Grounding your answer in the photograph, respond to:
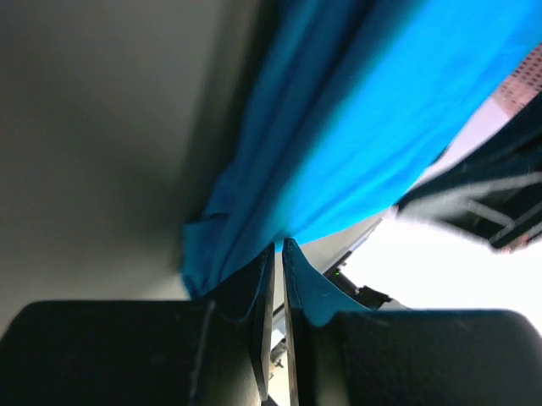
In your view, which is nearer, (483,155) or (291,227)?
(291,227)

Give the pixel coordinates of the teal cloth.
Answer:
[356,127]

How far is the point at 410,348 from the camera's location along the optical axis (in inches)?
1.22

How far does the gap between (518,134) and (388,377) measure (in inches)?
9.25

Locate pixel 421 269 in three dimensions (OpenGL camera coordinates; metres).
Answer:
(0.389, -0.176, -0.877)

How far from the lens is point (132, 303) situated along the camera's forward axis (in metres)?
0.035

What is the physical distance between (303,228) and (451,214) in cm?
12.2

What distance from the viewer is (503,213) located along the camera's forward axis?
0.221 meters

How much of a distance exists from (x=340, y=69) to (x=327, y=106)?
0.46 inches

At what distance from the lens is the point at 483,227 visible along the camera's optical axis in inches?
9.21

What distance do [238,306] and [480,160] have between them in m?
0.199

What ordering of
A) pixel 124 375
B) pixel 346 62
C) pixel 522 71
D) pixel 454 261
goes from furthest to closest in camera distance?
pixel 454 261 → pixel 522 71 → pixel 346 62 → pixel 124 375

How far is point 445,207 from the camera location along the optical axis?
8.37 inches

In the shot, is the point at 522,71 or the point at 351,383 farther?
the point at 522,71

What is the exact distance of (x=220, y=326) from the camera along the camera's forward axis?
0.131 feet

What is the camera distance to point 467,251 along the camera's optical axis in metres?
0.804

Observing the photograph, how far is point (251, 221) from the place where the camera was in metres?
0.126

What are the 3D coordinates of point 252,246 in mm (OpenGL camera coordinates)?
(-9, -18, -138)
